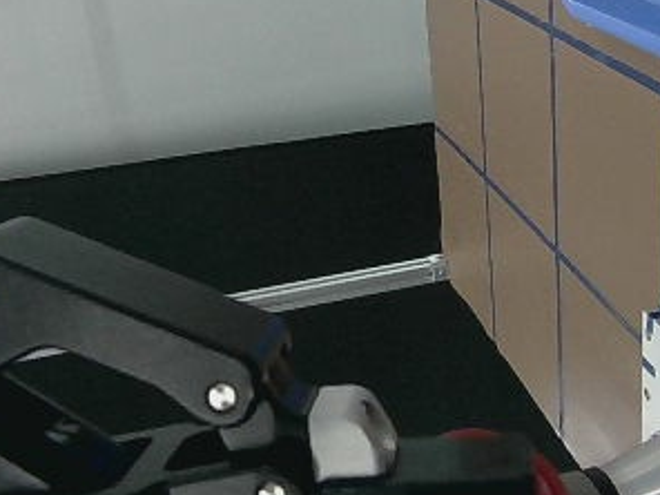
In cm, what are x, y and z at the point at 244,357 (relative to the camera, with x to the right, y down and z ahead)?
(-1.4, 1.8, 17.2)

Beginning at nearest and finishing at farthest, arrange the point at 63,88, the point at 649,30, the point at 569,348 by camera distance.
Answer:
the point at 649,30
the point at 569,348
the point at 63,88

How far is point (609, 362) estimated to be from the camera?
3.310 feet

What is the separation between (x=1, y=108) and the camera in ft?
7.21

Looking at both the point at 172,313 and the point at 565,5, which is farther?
the point at 565,5

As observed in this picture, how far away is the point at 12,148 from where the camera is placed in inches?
87.92

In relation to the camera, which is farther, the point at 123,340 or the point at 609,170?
the point at 609,170

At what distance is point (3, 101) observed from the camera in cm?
219.1

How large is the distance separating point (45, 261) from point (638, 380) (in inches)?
33.18

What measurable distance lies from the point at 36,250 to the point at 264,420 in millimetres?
50

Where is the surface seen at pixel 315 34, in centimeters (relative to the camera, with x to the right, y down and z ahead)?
(-3.1, -46.5, 224.7)

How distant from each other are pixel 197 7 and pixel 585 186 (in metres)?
1.39

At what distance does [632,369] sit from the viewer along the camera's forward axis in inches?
37.53

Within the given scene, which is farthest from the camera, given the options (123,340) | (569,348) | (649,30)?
(569,348)

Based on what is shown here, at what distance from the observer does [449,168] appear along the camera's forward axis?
1490mm

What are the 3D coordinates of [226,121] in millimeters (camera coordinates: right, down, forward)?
(-229, -279, 2290)

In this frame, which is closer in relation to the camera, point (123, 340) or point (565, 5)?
point (123, 340)

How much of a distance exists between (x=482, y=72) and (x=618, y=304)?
0.41 m

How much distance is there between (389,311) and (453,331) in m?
0.13

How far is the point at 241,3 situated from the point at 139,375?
2096mm

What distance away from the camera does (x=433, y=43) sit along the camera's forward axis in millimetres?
1450

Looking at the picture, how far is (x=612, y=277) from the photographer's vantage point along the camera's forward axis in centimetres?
95.8

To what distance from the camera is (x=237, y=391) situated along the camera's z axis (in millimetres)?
173
